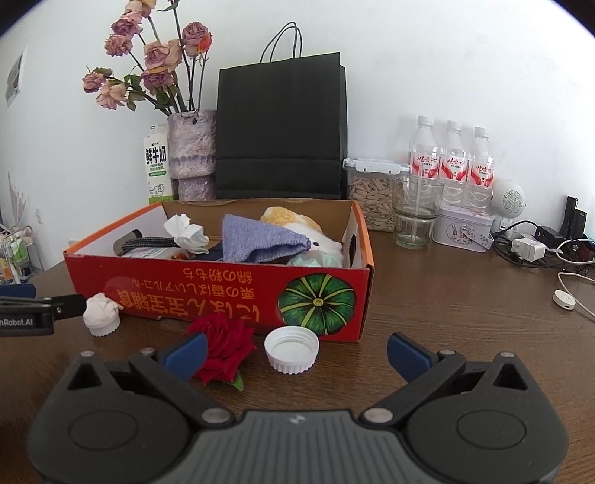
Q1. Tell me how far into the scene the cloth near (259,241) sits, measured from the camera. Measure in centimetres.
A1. 25.2 cm.

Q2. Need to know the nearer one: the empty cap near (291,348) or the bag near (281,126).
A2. The empty cap is closest.

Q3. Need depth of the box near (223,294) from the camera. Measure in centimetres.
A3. Around 21.7 cm.

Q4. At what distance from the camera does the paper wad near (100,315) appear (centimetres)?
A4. Looks like 21.9 cm.

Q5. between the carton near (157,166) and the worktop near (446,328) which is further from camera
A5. The more distant is the carton.

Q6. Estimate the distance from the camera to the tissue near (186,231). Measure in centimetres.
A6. I'd estimate 28.2 cm.

